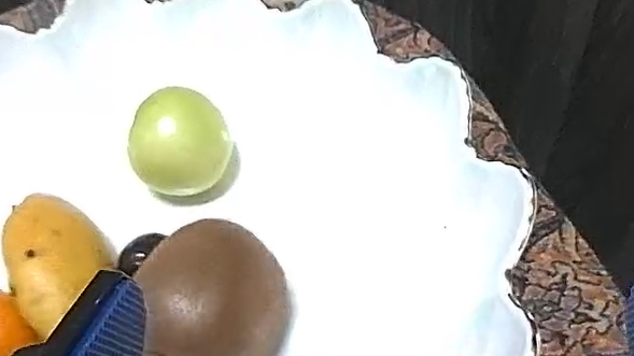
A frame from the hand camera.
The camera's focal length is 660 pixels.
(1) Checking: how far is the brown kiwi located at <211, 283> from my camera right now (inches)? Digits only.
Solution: 8.2
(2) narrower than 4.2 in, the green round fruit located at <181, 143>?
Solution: Yes.
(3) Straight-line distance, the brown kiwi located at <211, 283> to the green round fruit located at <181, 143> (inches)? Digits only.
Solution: 3.1
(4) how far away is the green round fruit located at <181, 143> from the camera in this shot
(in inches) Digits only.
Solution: 10.6
